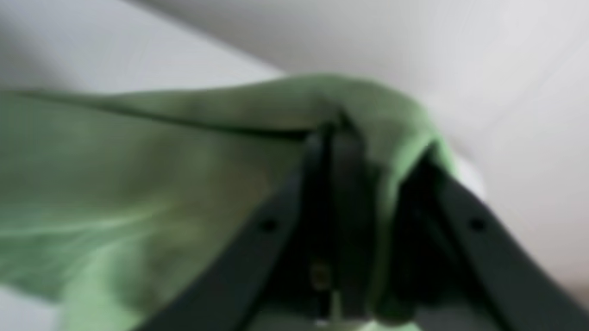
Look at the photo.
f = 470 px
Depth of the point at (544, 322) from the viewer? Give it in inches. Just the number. 2.2
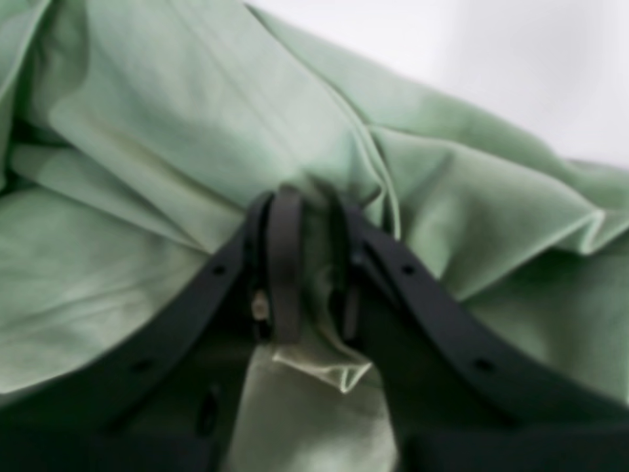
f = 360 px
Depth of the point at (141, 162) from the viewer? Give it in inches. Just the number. 4.4
